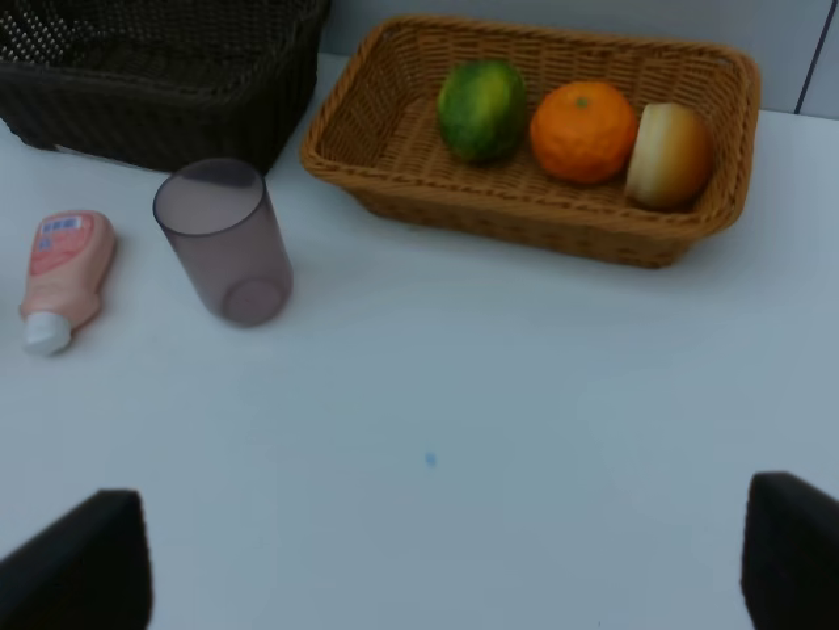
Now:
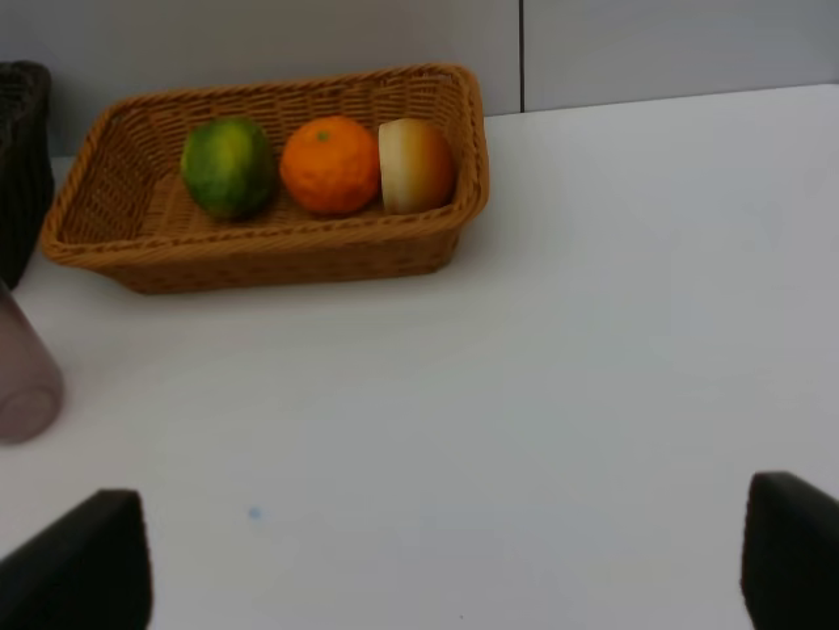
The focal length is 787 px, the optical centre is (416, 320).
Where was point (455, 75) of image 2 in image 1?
[738, 64]
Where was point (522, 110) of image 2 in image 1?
[796, 112]
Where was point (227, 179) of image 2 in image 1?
[478, 125]
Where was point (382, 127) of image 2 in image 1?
[647, 109]
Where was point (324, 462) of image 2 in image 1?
[503, 429]
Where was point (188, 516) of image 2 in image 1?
[373, 439]
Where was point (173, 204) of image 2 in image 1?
[418, 129]
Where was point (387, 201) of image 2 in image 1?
[629, 186]
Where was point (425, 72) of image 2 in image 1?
[706, 53]
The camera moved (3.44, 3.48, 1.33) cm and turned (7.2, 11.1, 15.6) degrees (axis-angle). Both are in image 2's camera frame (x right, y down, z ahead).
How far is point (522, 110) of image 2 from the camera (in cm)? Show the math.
Match in image 1: (796, 112)
Lens distortion: small
With the camera's turn undone = (796, 112) rotated by (-7.2, -11.1, -15.6) degrees = (566, 158)
Parallax in y = 158 - 110 = 48 px
Pixels from centre = 158 - 320 = -162 px
Depth = (focal length · move down - pixels from centre · move ahead) / parallax = (787 · 3.48 - (-162) · 1.33) / 48 = (2738.76 - (-215.46)) / 48 = 2954.22 / 48 = 61.5 cm
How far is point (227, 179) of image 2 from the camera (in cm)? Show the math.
Match in image 1: (478, 125)
Lens distortion: small
With the camera's turn undone = (478, 125) rotated by (-7.2, -11.1, -15.6) degrees = (286, 236)
Parallax in x = 286 - 227 = 59 px
Pixels from centre = 286 - 416 = -130 px
Depth = (focal length · move right - pixels from centre · move ahead) / parallax = (787 · 3.44 - (-130) · 1.33) / 59 = (2707.28 - (-172.9)) / 59 = 2880.18 / 59 = 48.8 cm
